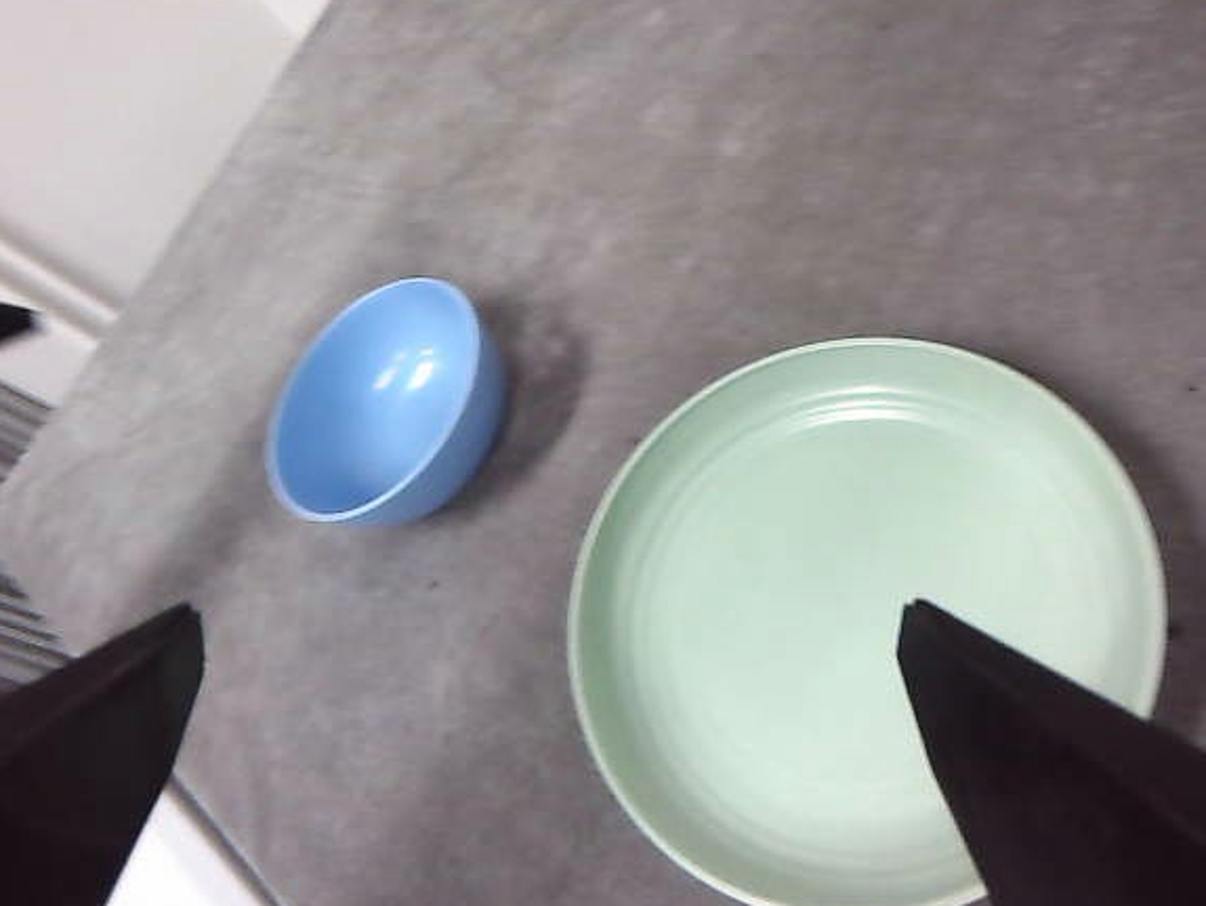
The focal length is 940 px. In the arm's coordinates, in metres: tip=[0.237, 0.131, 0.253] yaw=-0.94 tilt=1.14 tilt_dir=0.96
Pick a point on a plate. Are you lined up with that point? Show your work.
Plate: at (866, 614)
Spot straight below the gripper: below the picture
Gap right in the picture ≈ -0.019 m
Gap up in the picture ≈ 0.096 m
Picture right, in the arm's axes = (cos(yaw), sin(yaw)) = (cos(-0.94), sin(-0.94)) = (0.590, -0.808)
Picture up, in the arm's axes = (-sin(yaw), cos(yaw)) = (0.808, 0.590)
Move = gap right · picture right + gap up · picture up = -0.019 · (0.590, -0.808) + 0.096 · (0.808, 0.590) = (0.066, 0.072) m
New position = tip + move = (0.237, 0.131) + (0.066, 0.072) = (0.303, 0.203) m
Distance to move = √(0.066² + 0.072²) = 0.098 m
Lined up (within 0.02 m)? 0.098 ≥ 0.02, so no
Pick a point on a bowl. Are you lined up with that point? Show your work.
Bowl: at (383, 404)
Spot straight below the gripper: below the picture
Gap right in the picture ≈ -0.249 m
Gap up in the picture ≈ 0.272 m
Picture right, in the arm's axes = (cos(yaw), sin(yaw)) = (cos(-0.94), sin(-0.94)) = (0.590, -0.808)
Picture up, in the arm's axes = (-sin(yaw), cos(yaw)) = (0.808, 0.590)
Move = gap right · picture right + gap up · picture up = -0.249 · (0.590, -0.808) + 0.272 · (0.808, 0.590) = (0.073, 0.362) m
New position = tip + move = (0.237, 0.131) + (0.073, 0.362) = (0.310, 0.493) m
Distance to move = √(0.073² + 0.362²) = 0.369 m
Lined up (within 0.02 m)? 0.369 ≥ 0.02, so no
